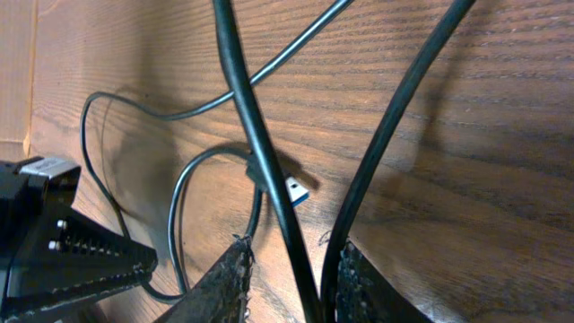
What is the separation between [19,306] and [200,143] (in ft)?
0.41

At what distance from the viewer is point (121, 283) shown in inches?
7.40

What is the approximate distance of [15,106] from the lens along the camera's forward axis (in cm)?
61.2

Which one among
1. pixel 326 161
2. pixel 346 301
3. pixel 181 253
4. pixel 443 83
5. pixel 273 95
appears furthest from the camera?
pixel 181 253

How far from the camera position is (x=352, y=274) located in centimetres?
7.2

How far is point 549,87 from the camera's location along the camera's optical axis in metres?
0.08

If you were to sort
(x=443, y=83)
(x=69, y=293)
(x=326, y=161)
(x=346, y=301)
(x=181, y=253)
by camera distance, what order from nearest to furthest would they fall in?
1. (x=346, y=301)
2. (x=443, y=83)
3. (x=326, y=161)
4. (x=69, y=293)
5. (x=181, y=253)

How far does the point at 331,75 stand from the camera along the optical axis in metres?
0.12

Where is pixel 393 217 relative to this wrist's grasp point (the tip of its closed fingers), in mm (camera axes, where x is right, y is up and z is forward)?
(40, 14, 10)

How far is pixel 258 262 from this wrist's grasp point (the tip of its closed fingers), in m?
0.06

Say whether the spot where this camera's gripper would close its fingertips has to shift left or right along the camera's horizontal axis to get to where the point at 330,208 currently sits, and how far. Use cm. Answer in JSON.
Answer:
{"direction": "right", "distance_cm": 2.0}

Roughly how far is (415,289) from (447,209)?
0.03 m

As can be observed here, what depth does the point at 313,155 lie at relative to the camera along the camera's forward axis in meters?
0.13

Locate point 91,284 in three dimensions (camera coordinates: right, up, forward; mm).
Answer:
(-117, -76, 175)

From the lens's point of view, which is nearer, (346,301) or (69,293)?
(346,301)

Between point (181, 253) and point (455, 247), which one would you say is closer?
point (455, 247)

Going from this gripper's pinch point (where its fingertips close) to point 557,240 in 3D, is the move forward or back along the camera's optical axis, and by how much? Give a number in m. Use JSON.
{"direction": "back", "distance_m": 0.019}

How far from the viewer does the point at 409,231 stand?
0.10 m

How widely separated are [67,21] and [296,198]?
50.5 cm

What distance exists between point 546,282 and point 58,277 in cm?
21.3

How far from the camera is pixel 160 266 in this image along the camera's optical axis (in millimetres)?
223

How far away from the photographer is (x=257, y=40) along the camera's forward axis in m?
0.15

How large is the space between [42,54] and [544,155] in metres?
0.75

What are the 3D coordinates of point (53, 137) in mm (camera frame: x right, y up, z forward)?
(-387, 38, 483)

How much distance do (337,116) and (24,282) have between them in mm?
174

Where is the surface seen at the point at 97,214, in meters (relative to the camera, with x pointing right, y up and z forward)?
(-0.210, -0.061, 0.325)

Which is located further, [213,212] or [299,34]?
[213,212]
